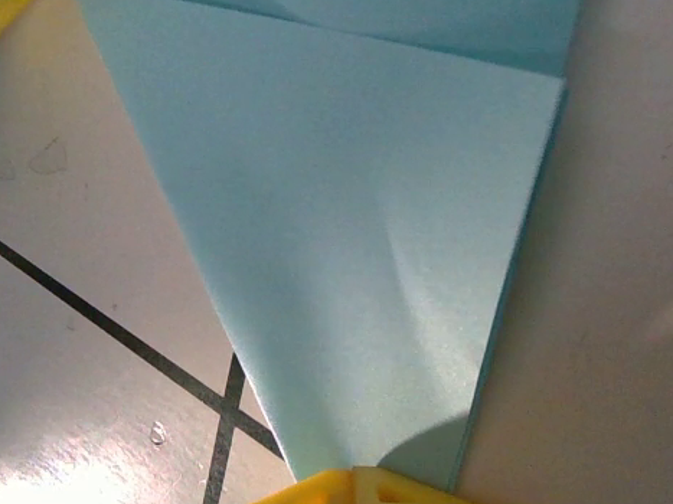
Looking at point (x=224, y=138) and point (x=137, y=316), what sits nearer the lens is point (x=224, y=138).
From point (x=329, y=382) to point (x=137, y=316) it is 5.0 cm.
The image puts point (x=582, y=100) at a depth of 6.6 cm.
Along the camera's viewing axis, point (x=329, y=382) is 9.1 cm out.
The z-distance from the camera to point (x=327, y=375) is 9.1 cm.
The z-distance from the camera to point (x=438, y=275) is 7.8 cm.
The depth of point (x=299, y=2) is 8.6 cm.
